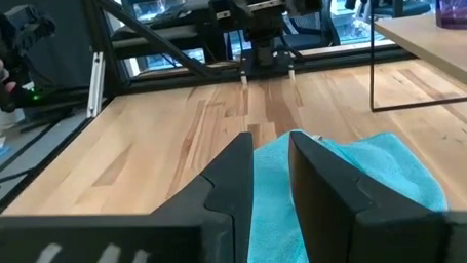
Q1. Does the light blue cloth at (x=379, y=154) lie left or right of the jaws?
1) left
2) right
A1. 2

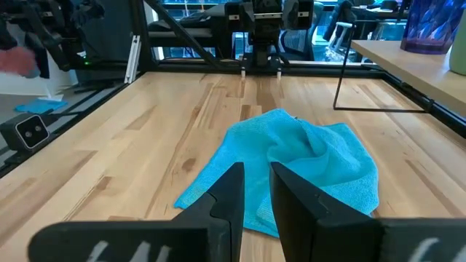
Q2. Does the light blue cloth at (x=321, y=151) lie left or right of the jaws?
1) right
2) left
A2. 1

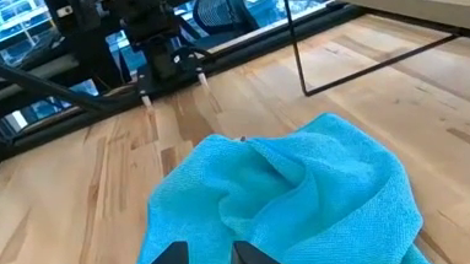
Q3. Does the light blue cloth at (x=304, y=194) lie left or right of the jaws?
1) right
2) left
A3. 1

